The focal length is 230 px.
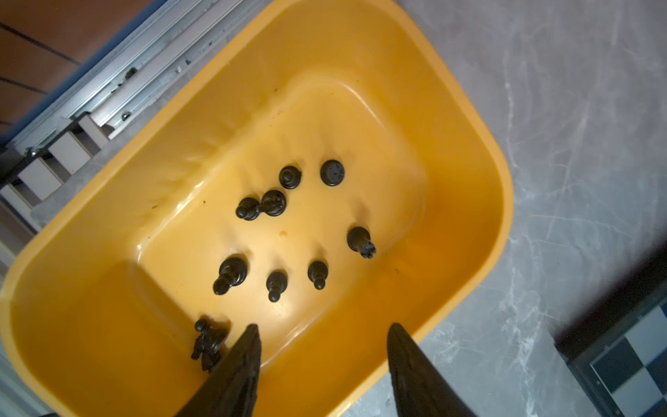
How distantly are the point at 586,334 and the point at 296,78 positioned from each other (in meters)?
0.305

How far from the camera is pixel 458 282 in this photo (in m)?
0.129

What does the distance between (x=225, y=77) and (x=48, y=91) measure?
18.0 centimetres

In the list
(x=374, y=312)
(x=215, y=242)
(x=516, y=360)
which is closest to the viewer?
(x=374, y=312)

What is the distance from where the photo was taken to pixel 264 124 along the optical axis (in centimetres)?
16.8

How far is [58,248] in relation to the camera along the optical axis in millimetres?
108

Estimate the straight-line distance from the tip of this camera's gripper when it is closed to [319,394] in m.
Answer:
0.072

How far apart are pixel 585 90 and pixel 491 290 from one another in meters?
0.169

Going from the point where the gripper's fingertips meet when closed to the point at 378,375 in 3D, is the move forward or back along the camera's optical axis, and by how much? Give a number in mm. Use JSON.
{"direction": "forward", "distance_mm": 33}

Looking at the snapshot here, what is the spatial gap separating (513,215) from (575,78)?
4.39 inches

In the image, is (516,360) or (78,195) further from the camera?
(516,360)

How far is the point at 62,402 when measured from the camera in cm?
11.3

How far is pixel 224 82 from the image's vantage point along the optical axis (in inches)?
4.46

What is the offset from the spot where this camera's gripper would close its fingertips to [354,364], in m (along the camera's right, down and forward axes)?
(0.018, 0.038, 0.044)

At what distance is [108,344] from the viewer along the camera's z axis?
0.464 feet

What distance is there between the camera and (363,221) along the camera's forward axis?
0.180m

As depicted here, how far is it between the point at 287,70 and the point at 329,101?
37mm

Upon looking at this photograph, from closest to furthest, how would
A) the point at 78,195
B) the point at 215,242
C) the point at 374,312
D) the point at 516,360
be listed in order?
the point at 78,195 < the point at 374,312 < the point at 215,242 < the point at 516,360

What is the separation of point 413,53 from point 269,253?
0.149m

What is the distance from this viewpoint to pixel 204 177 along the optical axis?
6.69 inches

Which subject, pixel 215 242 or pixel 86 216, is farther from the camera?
pixel 215 242

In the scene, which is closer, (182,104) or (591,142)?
(182,104)

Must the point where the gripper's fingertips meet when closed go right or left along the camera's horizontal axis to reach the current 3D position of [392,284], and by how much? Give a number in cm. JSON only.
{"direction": "right", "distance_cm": 4.7}

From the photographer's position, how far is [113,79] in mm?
185

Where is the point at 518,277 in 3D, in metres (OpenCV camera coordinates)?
(0.166, 0.059, 0.200)

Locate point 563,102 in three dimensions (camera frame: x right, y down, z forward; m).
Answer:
(0.192, -0.077, 0.188)

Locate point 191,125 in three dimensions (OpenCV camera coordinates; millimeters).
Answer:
(-68, -38, 120)
